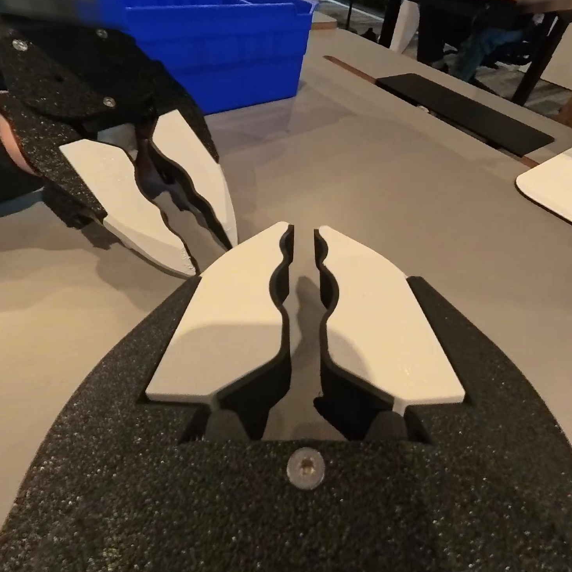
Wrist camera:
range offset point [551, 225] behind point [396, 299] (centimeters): 18
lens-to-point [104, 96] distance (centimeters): 17
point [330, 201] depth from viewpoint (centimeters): 27
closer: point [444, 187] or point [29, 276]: point [29, 276]
